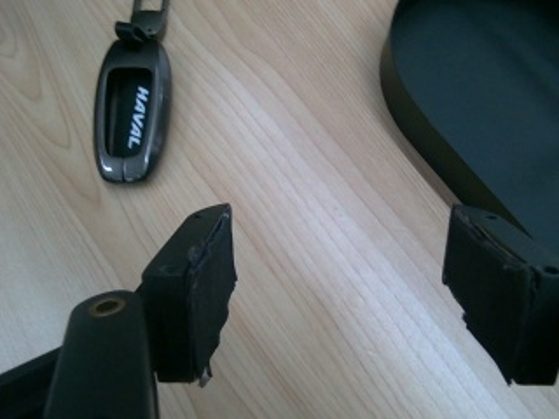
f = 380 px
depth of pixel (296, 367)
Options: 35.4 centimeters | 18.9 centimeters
18.9 centimeters
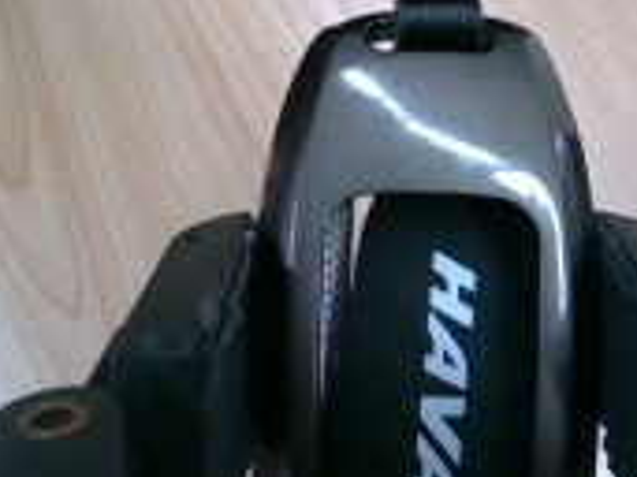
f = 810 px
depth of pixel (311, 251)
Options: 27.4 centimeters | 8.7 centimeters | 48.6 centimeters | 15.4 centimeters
8.7 centimeters
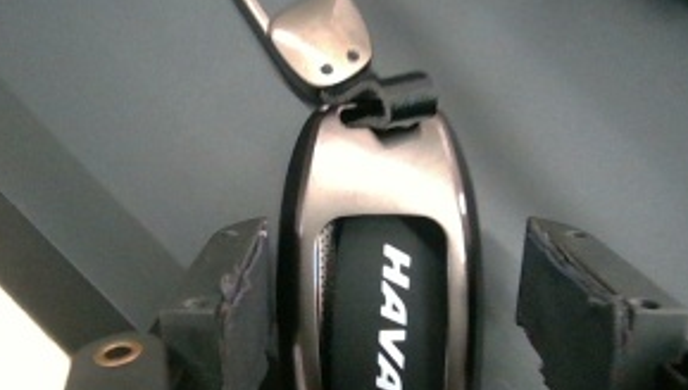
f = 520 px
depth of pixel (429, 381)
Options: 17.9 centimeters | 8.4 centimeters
8.4 centimeters
